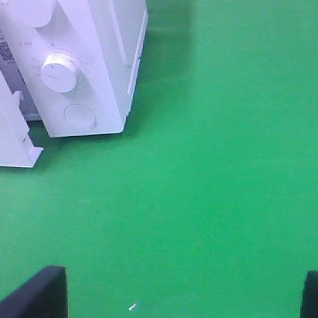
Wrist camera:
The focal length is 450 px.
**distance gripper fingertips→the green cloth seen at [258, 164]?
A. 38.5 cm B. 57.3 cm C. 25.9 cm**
A

